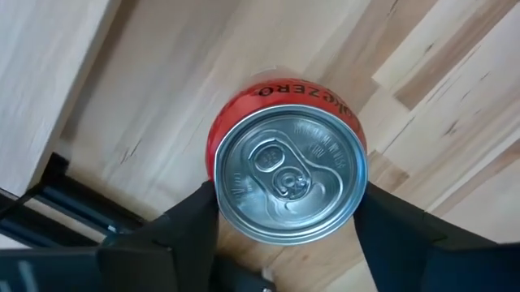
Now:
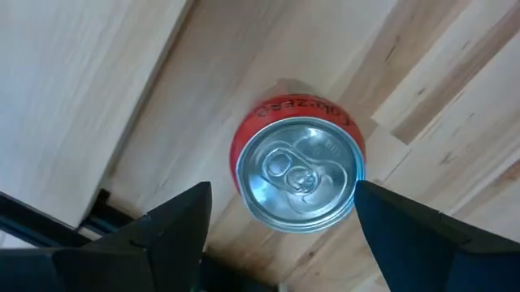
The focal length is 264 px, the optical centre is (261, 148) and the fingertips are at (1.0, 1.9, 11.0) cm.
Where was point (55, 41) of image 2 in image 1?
out of view
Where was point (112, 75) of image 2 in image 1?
out of view
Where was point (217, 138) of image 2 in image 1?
[194, 99]
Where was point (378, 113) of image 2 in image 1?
[380, 72]
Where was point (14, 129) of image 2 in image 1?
out of view
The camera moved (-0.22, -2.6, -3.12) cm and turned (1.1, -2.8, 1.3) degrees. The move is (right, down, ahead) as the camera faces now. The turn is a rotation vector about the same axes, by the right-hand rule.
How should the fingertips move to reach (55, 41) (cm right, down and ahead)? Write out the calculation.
Same point in image 1: out of view, so can't triangulate
Depth by eye ≈ 17.1 cm
Right of the camera ≈ -13.5 cm
Down from the camera ≈ -7.0 cm
Offset = (right, down, depth) - fingertips = (-13.5, -7.0, 17.1) - (1.0, 1.9, 11.0) = (-14.5, -8.9, 6.1) cm
Between the fingers? no
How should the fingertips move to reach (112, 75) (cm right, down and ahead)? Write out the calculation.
Same point in image 1: out of view, so can't triangulate
Depth by eye ≈ 17.8 cm
Right of the camera ≈ -10.2 cm
Down from the camera ≈ -5.0 cm
Offset = (right, down, depth) - fingertips = (-10.2, -5.0, 17.8) - (1.0, 1.9, 11.0) = (-11.2, -6.9, 6.8) cm
Between the fingers? no
